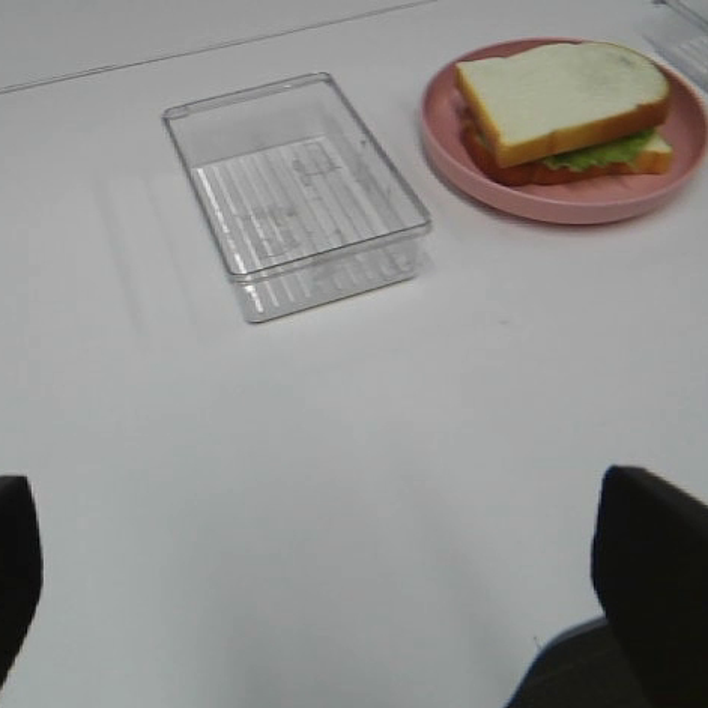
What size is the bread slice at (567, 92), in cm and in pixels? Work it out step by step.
Real size ≈ 13.9 cm
Edges: (475, 117), (658, 69)
Size in pixels = √((658 − 475)² + (117 − 69)²) = 189 px
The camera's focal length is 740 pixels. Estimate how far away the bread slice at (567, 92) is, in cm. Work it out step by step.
Depth = focal length × real size / size in pixels = 740 × 13.9 / 189 = 54.4 cm
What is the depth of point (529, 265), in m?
0.496
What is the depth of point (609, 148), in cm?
53.0
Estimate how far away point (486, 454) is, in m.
0.404
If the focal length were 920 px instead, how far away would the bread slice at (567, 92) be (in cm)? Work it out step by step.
Depth = focal length × real size / size in pixels = 920 × 13.9 / 189 = 67.7 cm
